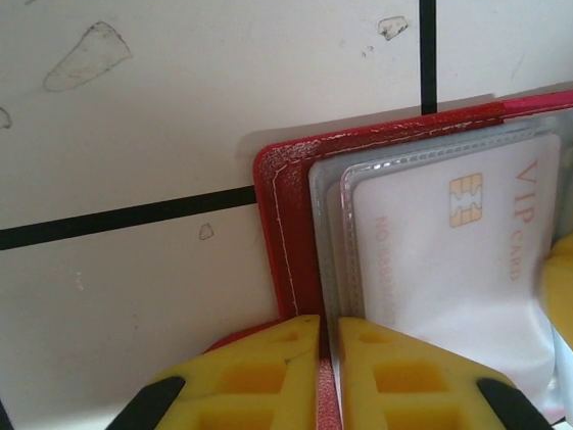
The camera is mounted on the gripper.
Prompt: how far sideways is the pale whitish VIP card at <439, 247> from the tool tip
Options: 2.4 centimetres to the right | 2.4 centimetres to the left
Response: 2.4 centimetres to the right

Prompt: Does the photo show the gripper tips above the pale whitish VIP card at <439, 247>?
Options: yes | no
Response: no

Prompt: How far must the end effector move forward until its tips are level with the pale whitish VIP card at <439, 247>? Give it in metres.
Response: 0.007 metres

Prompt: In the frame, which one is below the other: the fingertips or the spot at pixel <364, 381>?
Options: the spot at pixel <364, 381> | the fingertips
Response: the spot at pixel <364, 381>

